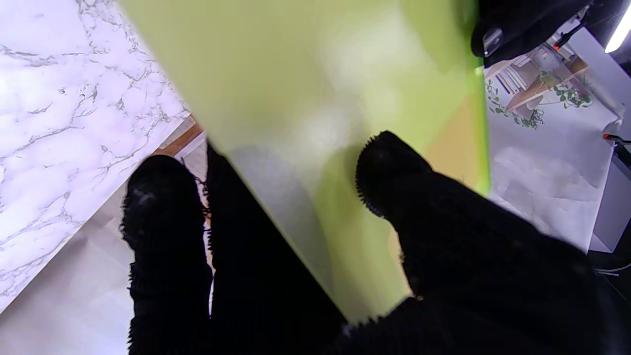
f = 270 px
(1) The spot at pixel (402,193) is less than 100 millimetres from camera, true? Answer in JSON.
Solution: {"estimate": true}
(2) The spot at pixel (23,335) is less than 600 millimetres from camera, true? Answer in JSON.
Solution: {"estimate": true}
(3) The spot at pixel (36,56) is less than 74 millimetres from camera, true? Answer in JSON.
Solution: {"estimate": false}
(4) The spot at pixel (386,145) is less than 190 millimetres from camera, true? Answer in JSON.
Solution: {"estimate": true}
(5) The spot at pixel (23,286) is less than 900 millimetres from camera, true? Answer in JSON.
Solution: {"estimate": true}
(6) The spot at pixel (44,229) is less than 540 millimetres from camera, true? Answer in JSON.
Solution: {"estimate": true}
